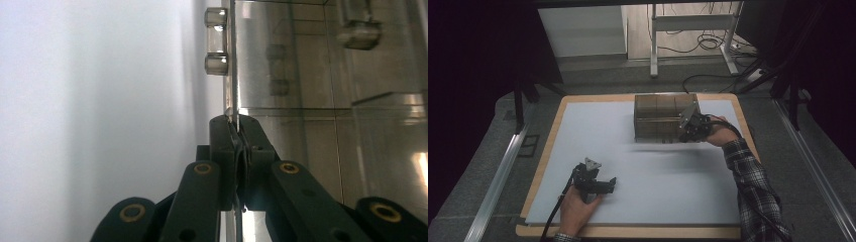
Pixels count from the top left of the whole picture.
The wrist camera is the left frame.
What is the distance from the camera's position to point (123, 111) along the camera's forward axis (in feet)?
0.503

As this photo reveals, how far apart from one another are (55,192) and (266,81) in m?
0.166

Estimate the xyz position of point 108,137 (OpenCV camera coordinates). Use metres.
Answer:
(-0.072, 0.012, 0.150)

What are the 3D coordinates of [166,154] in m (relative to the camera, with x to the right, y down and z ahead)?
(-0.033, 0.024, 0.152)

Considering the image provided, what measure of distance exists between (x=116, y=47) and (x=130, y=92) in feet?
0.118

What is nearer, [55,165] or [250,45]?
[55,165]

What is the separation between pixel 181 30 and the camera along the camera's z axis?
167 millimetres

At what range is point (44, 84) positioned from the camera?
0.150 m

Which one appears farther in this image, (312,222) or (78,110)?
(78,110)

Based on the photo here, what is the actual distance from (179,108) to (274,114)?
0.070m

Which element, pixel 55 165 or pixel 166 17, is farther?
pixel 166 17

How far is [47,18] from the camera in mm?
156

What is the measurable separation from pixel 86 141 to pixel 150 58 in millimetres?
73

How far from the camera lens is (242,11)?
0.176 metres

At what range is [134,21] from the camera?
0.164 m

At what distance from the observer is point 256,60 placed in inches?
6.79

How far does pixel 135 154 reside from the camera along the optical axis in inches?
5.90
